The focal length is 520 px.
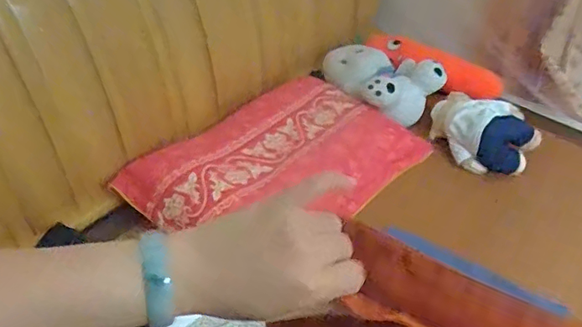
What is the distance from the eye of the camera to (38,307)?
28.6cm

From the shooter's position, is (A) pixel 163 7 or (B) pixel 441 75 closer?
(A) pixel 163 7

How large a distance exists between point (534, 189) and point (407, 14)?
622mm

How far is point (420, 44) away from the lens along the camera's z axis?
5.096 feet

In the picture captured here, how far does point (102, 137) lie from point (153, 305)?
0.87 m

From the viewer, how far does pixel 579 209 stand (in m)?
1.41

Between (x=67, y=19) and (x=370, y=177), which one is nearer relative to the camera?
(x=67, y=19)

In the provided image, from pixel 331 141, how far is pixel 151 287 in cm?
92.4

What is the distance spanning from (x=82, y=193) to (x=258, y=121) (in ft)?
1.37

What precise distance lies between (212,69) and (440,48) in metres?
0.71

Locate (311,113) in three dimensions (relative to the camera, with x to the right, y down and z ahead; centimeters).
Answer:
(5.0, -12.3, 128.1)

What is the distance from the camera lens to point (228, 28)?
1299 mm

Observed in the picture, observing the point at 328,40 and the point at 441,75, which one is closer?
the point at 441,75

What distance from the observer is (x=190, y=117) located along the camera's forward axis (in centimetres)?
118.6

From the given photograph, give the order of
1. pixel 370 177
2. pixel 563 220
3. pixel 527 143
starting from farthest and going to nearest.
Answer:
pixel 563 220, pixel 527 143, pixel 370 177

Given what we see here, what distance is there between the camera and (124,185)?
112.6cm

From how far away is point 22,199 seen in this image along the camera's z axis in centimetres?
103.4

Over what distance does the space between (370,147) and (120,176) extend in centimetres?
54.0

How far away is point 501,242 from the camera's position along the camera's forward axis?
1.35 meters

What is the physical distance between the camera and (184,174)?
1078 mm

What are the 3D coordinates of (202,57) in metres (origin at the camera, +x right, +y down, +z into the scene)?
(-0.209, -0.251, 1.234)

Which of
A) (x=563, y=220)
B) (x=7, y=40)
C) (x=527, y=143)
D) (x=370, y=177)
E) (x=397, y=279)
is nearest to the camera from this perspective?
(x=397, y=279)

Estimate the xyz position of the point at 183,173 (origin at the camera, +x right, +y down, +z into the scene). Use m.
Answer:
(-0.223, 0.020, 1.079)
